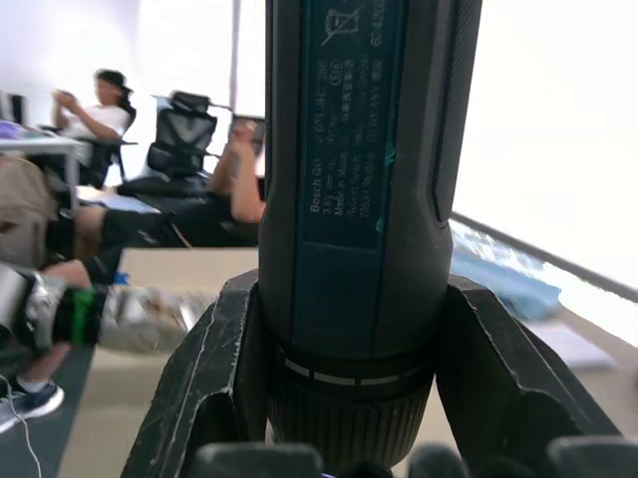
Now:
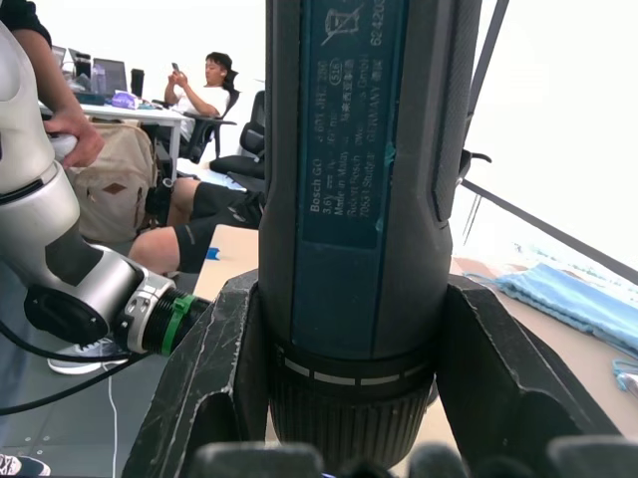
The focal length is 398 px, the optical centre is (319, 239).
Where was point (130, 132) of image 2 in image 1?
[15, 165]
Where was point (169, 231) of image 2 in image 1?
[76, 264]
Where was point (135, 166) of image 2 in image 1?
[25, 201]
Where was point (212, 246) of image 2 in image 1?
[121, 271]
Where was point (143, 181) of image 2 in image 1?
[37, 216]
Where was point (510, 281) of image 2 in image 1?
hidden
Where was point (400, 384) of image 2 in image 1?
on the gripper
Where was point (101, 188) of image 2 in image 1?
out of view
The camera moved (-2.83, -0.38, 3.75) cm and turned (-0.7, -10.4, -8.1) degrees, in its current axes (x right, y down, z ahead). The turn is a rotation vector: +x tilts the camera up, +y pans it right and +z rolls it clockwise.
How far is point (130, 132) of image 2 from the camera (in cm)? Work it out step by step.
Same point in image 1: (15, 165)
Lens distortion: small
Without the rotation = (15, 165) rotated by (0.7, 10.4, 8.1) degrees = (127, 135)
Disparity in x = 127 - 130 = -3 px, too small to triangulate
Estimated depth ≈ 114.1 cm
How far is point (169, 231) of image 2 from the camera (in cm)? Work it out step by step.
Same point in image 1: (76, 264)
Lens distortion: small
Without the rotation = (76, 264) rotated by (0.7, 10.4, 8.1) degrees = (165, 230)
Disparity in x = 165 - 169 = -4 px, too small to triangulate
Estimated depth ≈ 111.7 cm
